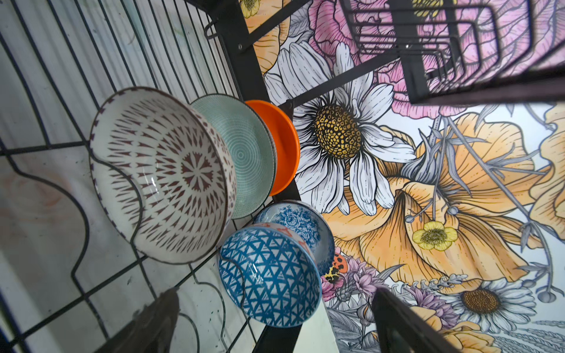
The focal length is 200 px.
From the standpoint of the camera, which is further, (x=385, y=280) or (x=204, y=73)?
(x=385, y=280)

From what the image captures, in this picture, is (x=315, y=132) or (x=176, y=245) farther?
(x=315, y=132)

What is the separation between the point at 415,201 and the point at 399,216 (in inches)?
1.55

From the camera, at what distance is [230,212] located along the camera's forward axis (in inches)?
5.05

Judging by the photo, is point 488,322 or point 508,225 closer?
point 508,225

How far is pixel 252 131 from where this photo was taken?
0.631 ft

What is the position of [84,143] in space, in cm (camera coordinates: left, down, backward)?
(13.6, -2.9, -13.9)

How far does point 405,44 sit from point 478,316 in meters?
0.481

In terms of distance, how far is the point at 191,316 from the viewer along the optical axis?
19.3 cm

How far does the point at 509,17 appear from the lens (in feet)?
0.816

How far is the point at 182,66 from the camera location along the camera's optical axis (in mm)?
245

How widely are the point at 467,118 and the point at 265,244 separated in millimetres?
344

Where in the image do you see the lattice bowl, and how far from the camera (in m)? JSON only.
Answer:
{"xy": [162, 174], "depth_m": 0.180}

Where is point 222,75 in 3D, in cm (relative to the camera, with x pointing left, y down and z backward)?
(8.2, -15.8, -29.8)

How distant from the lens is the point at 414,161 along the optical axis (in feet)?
1.112

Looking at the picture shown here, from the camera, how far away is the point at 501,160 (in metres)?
0.293

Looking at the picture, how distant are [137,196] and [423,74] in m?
0.292

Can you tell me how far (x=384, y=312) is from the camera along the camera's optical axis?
0.292ft
